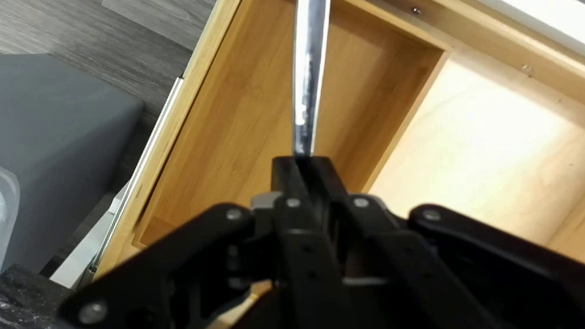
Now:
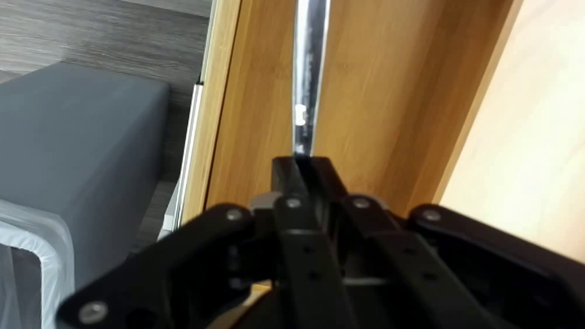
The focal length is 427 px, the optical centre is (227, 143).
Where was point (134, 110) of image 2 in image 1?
[106, 113]
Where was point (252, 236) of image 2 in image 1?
on the gripper
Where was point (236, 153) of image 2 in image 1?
[194, 149]
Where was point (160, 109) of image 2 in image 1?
[130, 122]
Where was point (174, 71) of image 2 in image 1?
[151, 92]
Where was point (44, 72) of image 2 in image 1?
[30, 57]
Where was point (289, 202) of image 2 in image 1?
on the gripper
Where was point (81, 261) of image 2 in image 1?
[20, 227]
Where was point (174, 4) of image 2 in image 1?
[169, 33]
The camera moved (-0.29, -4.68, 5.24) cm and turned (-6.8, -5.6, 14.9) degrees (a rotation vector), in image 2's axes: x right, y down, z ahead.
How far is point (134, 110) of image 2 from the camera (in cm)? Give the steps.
Match in image 1: (106, 113)
Lens distortion: small
With the camera's turn undone = (106, 113) rotated by (6.8, 5.6, -14.9) degrees = (138, 90)
Shift in y = 90 - 110 = -20 px
Pixels from centre = 90 - 143 = -53 px
Depth = (focal length · move down - pixels from centre · move ahead) / shift = (427 · (-4.68) - (-53) · 5.24) / (-20) = (-1998.36 - (-277.72)) / (-20) = -1720.64 / (-20) = 86.0 cm
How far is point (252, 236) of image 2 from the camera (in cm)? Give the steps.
Match in image 1: it moves with the camera, so can't triangulate
Estimated depth ≈ 12.0 cm
